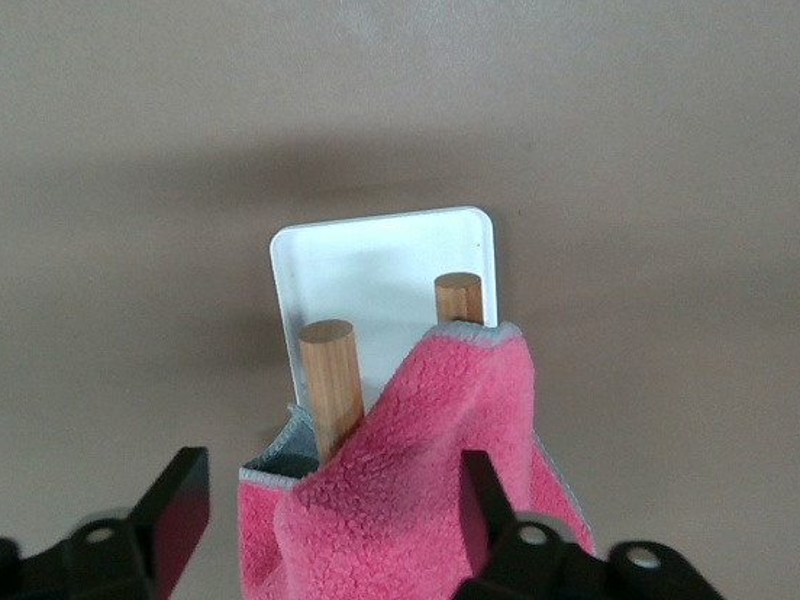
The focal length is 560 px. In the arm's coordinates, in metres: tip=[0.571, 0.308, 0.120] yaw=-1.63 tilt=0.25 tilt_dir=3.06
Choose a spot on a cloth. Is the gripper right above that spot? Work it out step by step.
Cloth: pixel (410, 505)
Going straight down, the gripper lands at: (334, 470)
Offset right in the picture ≈ 0.022 m
Offset up in the picture ≈ -0.003 m
Picture right, in the arm's axes = (cos(yaw), sin(yaw)) = (cos(-1.63), sin(-1.63)) = (-0.059, -0.998)
Picture up, in the arm's axes = (-sin(yaw), cos(yaw)) = (0.998, -0.059)
Move = offset right × picture right + offset up × picture up = 0.022 × (-0.059, -0.998) + (-0.003) × (0.998, -0.059) = (-0.004, -0.022) m
New position = tip + move = (0.571, 0.308) + (-0.004, -0.022) = (0.567, 0.286) m
Length of the move = √((-0.004)² + (-0.022)²) = 0.022 m
Lined up (within 0.02 m)? 0.022 ≥ 0.02, so no
